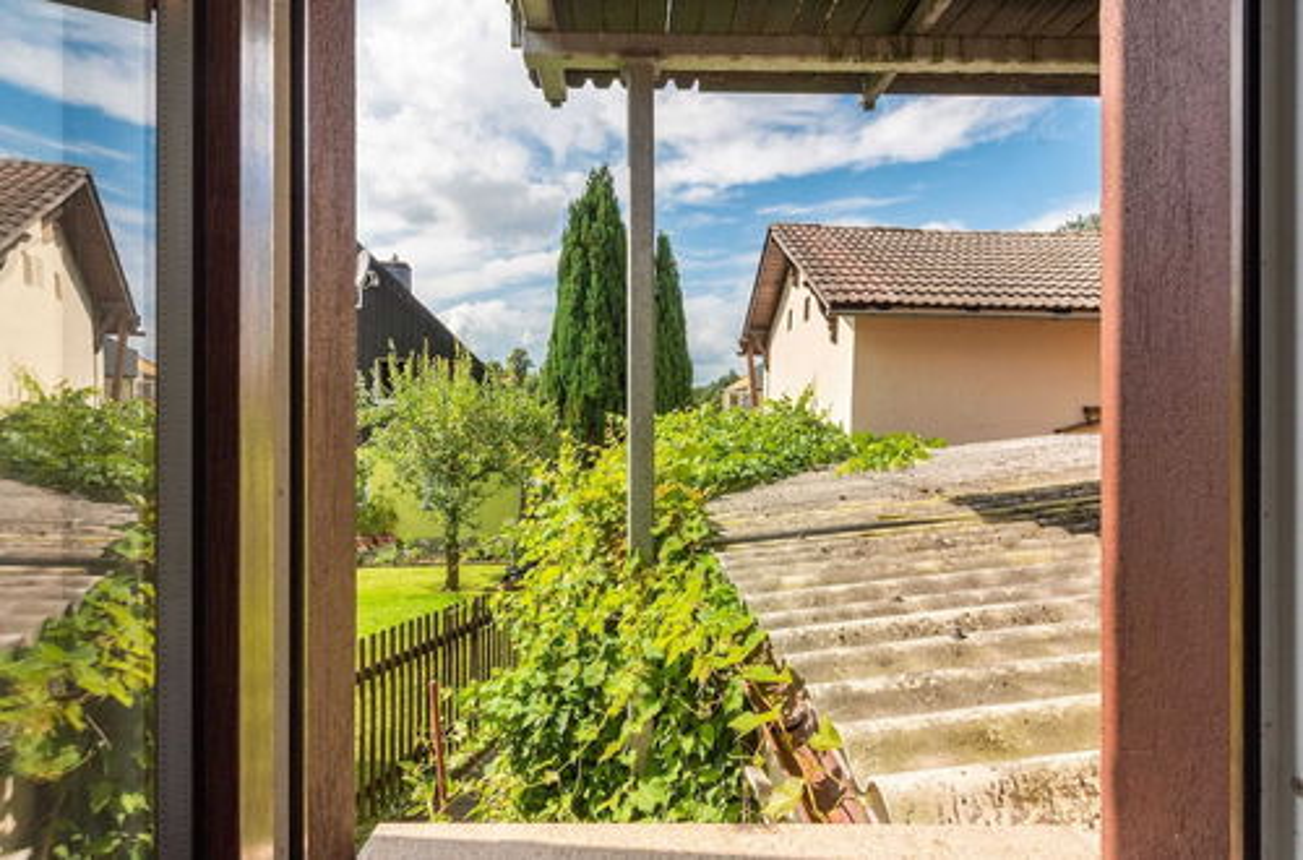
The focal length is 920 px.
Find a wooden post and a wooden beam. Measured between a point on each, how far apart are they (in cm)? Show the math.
Wooden post: pixel (642, 306), depth ≈ 453.6 cm
Wooden beam: pixel (816, 53), depth ≈ 452.6 cm
Difference in the image plane ≈ 150.2 cm
Depth difference = 453.6 - 452.6 = 1.0 cm
Total distance = sqrt(difference in the image plane^2 + depth difference^2) = sqrt(150.2^2 + 1.0^2) = 150.2 cm
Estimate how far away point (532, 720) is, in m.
4.564
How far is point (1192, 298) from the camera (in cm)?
149.6
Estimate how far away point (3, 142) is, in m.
1.288
